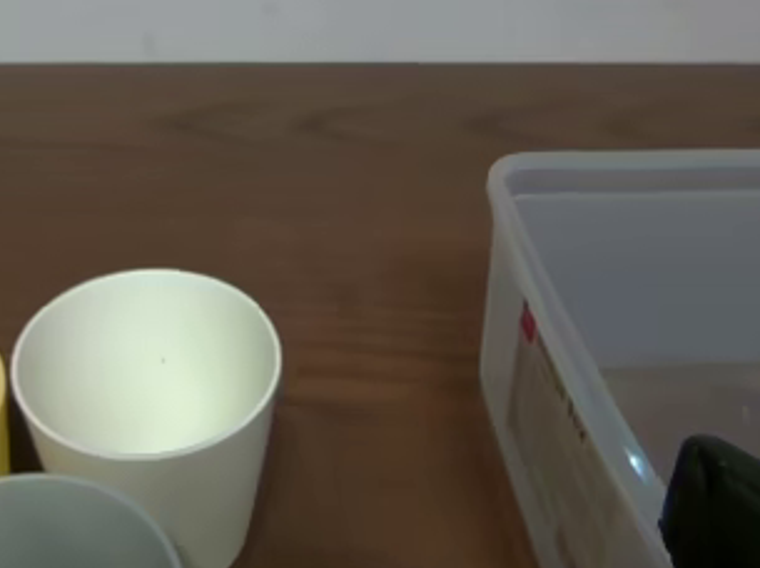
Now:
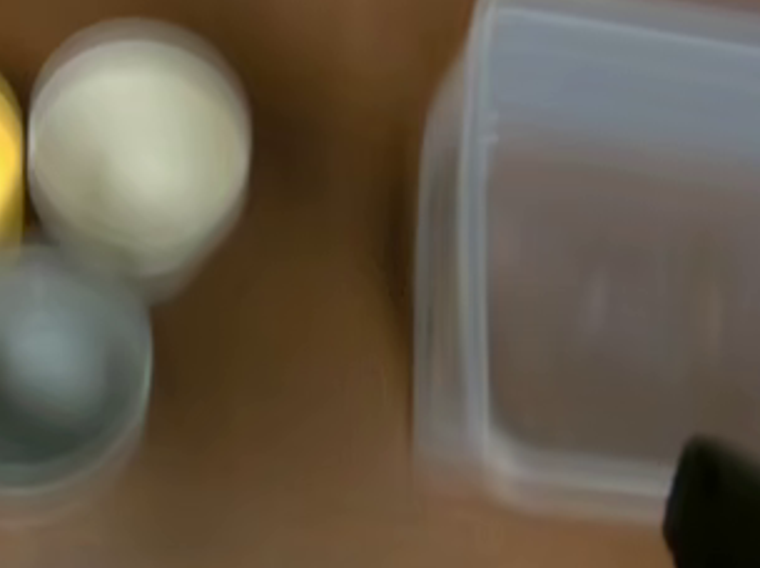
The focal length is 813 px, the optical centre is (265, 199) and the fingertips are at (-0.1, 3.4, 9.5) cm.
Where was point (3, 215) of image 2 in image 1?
out of view
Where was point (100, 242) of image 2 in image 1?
[109, 460]
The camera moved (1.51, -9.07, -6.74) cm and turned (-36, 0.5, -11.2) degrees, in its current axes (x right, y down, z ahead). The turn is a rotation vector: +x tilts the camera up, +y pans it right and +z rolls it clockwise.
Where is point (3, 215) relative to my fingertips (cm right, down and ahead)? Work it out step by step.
Match in image 1: out of view, so can't triangulate
Depth ≈ 27.3 cm
Right of the camera = (x − centre x) × depth / focal length = (3 − 265) × 27.3 / 813 = -8.8 cm
Down from the camera = (y − centre y) × depth / focal length = (215 − 199) × 27.3 / 813 = 0.5 cm
From the fingertips = (right, down, depth) − fingertips = (-8.8, 0.5, 27.3) − (-0.1, 3.4, 9.5) = (-8.7, -2.9, 17.8) cm
Between the fingers? no
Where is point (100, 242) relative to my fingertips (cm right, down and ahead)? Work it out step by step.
Match in image 1: (109, 460)
Lens distortion: small
Corrected for the turn = (109, 460) rotated by (36, -0.5, 11.2) degrees = (103, -103)
Parallax in y = -103 − 242 = -345 px
Pixels from centre = -103 − 199 = -302 px
Depth = (focal length × move down − pixels from centre × move ahead) / parallax = (813 × (-9.07) − (-302) × (-6.74)) / (-345) = (-7373.91 − 2035.48) / (-345) = -9409.39 / (-345) = 27.3 cm
Right of the camera = (x − centre x) × depth / focal length = (100 − 265) × 27.3 / 813 = -5.5 cm
Down from the camera = (y − centre y) × depth / focal length = (242 − 199) × 27.3 / 813 = 1.4 cm
From the fingertips = (right, down, depth) − fingertips = (-5.5, 1.4, 27.3) − (-0.1, 3.4, 9.5) = (-5.4, -2.0, 17.8) cm
Between the fingers? no
